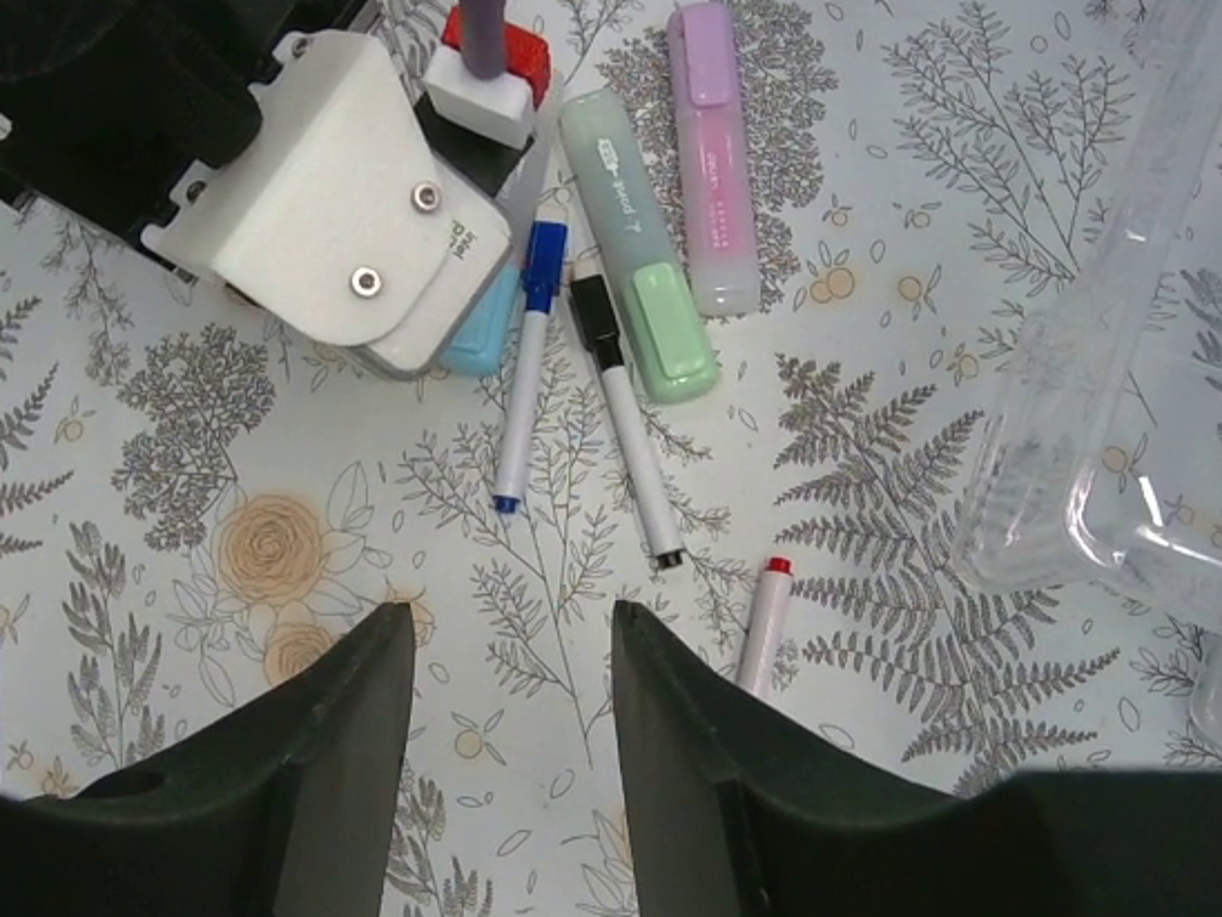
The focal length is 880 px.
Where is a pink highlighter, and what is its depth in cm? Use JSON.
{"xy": [723, 251], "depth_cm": 30.1}
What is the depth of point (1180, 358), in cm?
29.4
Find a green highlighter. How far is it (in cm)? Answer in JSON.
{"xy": [674, 355], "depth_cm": 29.3}
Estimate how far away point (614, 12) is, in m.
0.335
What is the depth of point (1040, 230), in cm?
30.6
